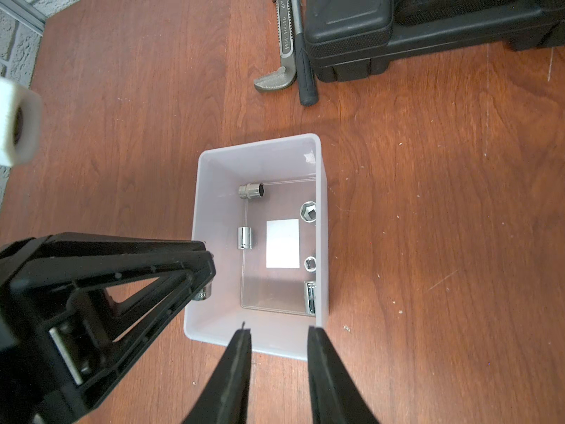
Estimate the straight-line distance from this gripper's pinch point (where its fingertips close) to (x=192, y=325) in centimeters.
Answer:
12.3

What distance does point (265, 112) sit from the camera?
28.4 centimetres

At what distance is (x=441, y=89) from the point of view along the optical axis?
0.219 m

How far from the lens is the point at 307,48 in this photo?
8.37 inches

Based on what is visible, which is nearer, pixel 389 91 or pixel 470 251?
pixel 470 251

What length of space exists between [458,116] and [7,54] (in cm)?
94.8

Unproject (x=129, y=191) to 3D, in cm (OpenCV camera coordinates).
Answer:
(-22.7, -2.9, 35.1)

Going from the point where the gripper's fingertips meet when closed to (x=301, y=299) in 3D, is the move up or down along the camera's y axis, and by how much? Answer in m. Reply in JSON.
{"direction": "down", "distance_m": 0.028}

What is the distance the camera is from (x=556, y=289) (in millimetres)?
173

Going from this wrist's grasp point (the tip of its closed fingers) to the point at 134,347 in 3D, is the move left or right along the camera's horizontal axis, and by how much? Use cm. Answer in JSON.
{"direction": "left", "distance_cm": 8.1}

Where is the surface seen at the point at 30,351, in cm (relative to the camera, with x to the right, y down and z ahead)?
(-10.6, 5.5, 10.0)

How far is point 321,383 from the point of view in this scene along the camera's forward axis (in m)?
0.073

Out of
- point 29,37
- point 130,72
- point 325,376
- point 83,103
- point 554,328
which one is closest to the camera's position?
point 325,376

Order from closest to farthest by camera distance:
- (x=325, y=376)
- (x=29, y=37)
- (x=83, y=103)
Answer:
(x=325, y=376) → (x=83, y=103) → (x=29, y=37)

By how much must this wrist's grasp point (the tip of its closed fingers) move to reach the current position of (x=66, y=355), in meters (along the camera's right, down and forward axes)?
(-0.096, 0.010, 0.009)

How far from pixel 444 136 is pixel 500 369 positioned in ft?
0.571

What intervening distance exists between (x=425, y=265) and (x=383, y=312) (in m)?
0.052

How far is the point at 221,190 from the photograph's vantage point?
0.232m

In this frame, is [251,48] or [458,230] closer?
[458,230]

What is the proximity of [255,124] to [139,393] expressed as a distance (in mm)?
328

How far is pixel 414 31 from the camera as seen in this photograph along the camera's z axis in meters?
0.189

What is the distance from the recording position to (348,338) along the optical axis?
0.210 m

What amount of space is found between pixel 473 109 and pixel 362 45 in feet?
0.362

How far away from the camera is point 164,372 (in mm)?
274

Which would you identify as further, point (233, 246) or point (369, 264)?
point (233, 246)

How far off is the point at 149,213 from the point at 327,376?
32.7cm

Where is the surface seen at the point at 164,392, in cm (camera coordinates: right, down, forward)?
(-13.3, 18.9, 27.0)
